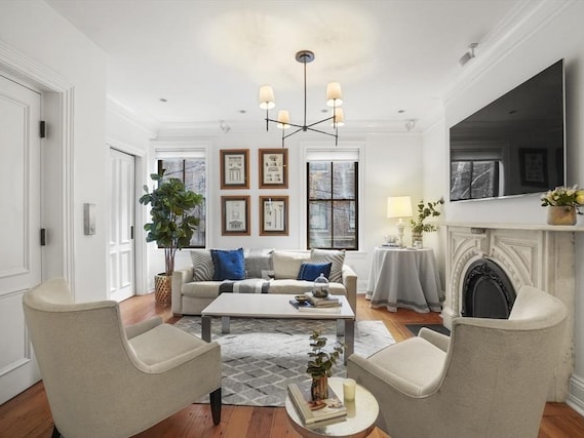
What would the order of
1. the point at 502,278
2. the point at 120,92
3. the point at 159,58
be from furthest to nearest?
the point at 120,92, the point at 159,58, the point at 502,278

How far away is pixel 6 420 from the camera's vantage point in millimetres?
2030

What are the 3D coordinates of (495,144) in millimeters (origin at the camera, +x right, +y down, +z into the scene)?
(1696, -625, 2778)

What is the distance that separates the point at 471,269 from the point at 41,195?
11.8ft

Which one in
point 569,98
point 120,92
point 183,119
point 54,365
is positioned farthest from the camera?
point 183,119

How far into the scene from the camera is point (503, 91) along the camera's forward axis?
9.25 ft

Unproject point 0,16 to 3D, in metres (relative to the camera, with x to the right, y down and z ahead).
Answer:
(-1.73, -1.20, 2.05)

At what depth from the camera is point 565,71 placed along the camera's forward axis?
2120 millimetres

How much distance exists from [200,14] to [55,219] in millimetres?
1839

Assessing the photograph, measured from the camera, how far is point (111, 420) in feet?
4.99

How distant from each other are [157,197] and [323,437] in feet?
13.1

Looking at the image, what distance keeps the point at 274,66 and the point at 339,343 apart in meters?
2.71

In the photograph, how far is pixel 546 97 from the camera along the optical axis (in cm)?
219

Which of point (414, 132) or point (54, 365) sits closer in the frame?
point (54, 365)

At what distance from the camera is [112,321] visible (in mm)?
1461

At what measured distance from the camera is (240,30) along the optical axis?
2645 mm

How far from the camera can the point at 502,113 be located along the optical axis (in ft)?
8.75

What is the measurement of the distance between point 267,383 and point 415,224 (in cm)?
319

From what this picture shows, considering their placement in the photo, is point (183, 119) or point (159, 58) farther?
point (183, 119)

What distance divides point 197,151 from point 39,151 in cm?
303

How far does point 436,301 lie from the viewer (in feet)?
14.0

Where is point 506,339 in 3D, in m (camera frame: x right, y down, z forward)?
(0.75, 0.42, 1.16)
